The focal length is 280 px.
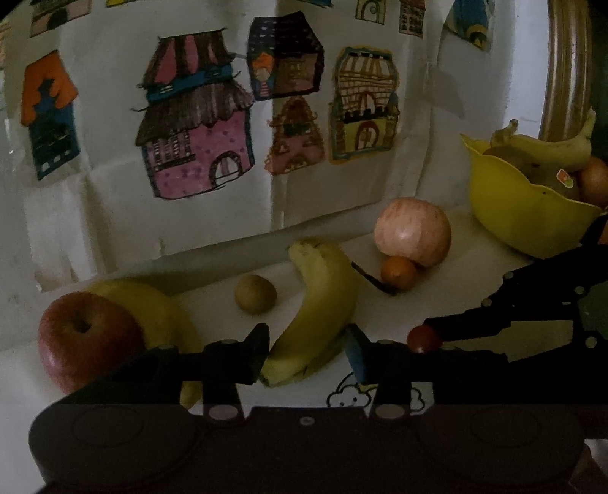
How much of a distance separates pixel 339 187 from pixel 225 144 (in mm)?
108

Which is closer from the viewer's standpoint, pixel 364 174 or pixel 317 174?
pixel 317 174

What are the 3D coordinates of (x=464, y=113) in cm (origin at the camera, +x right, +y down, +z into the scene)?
(20.4, -19.1, 28.8)

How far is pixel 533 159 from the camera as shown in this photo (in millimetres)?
217

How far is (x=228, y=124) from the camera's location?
0.168 meters

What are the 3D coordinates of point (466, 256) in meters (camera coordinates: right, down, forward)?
(0.166, -0.005, 0.264)

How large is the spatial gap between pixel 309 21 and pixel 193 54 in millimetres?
85

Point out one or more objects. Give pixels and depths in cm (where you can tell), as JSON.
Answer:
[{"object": "pale pink apple", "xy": [412, 232], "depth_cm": 21.1}, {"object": "yellow bowl", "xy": [521, 217], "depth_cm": 23.1}, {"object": "small brown round fruit", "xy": [255, 295], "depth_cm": 18.8}, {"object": "banana", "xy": [317, 304]}, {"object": "red apple", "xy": [86, 338], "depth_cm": 11.6}, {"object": "small orange fruit", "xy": [399, 272], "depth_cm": 21.2}]

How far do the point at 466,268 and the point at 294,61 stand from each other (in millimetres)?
238

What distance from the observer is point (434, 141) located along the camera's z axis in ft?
0.939

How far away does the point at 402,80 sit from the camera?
21.6 cm

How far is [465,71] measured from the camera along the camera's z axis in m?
0.251

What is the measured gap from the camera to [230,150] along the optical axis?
17.8 cm

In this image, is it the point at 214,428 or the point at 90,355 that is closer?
the point at 214,428

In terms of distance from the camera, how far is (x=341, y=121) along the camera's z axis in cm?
20.7

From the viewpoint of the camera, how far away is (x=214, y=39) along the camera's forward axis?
131 millimetres

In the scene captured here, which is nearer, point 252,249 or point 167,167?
point 167,167

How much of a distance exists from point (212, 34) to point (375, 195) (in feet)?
0.687
